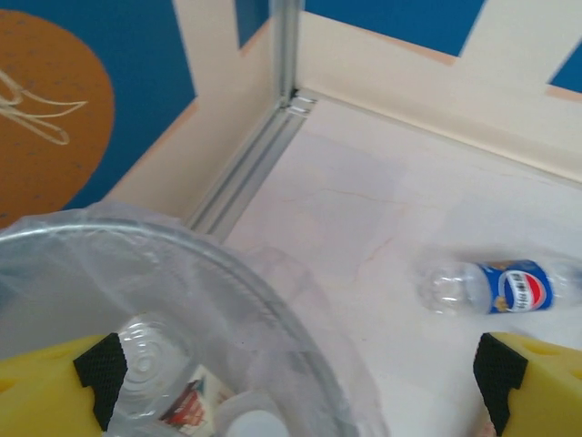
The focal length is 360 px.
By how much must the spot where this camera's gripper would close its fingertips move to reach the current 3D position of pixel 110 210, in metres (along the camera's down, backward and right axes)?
(-0.039, -0.089, -0.094)

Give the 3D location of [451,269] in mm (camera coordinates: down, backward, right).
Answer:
(63, -436, 196)

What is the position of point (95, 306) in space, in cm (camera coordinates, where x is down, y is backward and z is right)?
(5.5, -22.3, -12.3)

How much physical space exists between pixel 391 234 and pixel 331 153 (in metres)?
0.166

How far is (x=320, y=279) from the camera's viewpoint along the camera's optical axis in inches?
18.24

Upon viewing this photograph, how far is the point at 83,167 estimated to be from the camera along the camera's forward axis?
32.5cm

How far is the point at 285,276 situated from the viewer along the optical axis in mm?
464

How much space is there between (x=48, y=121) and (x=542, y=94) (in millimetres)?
598

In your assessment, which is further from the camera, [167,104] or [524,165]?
[524,165]

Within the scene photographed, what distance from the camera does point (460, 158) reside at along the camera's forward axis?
1.903ft

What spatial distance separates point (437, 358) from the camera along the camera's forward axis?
0.416 m

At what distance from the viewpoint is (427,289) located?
0.441m

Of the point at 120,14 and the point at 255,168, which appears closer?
the point at 120,14

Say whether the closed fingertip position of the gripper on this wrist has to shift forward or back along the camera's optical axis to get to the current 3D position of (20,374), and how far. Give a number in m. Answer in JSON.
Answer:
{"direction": "back", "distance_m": 0.022}

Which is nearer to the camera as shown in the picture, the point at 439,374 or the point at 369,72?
the point at 439,374

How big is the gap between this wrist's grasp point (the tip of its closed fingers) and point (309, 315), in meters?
0.356

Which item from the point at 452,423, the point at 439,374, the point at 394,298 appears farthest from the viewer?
the point at 394,298

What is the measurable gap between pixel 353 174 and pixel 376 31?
21.8cm

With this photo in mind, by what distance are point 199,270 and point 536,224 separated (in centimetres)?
52.9

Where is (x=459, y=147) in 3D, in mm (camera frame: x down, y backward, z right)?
(-117, -594, 281)

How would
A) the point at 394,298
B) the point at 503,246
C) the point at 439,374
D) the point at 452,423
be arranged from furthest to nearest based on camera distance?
the point at 503,246 → the point at 394,298 → the point at 439,374 → the point at 452,423

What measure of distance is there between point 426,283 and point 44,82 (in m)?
0.439

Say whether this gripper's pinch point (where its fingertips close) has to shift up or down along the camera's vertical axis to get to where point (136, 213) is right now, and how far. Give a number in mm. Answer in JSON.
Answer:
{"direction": "up", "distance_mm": 37}

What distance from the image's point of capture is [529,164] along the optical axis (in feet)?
1.919

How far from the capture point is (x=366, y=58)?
1.894 feet

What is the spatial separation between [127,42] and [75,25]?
0.055m

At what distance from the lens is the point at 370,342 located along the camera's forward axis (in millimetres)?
423
